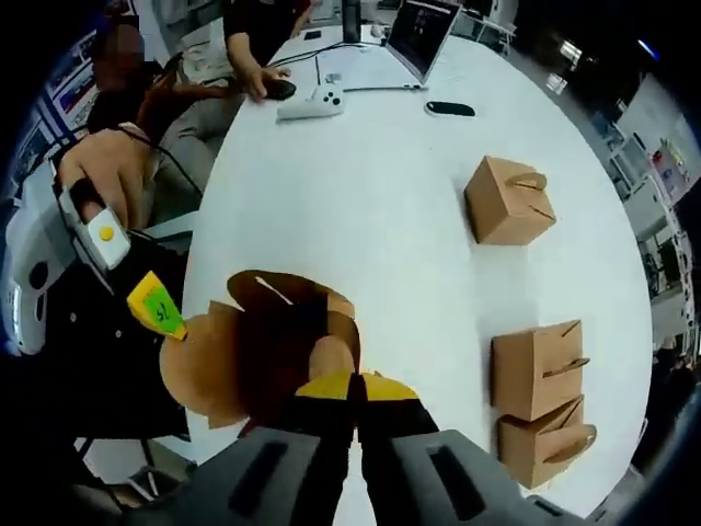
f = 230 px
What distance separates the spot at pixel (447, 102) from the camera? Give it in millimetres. 396
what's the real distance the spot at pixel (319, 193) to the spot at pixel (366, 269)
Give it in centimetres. 13.3
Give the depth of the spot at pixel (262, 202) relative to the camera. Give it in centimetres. 31.9
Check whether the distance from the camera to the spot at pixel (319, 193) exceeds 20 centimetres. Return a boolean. True
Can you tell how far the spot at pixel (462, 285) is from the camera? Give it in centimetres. 27.4
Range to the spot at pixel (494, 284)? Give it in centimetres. 27.4
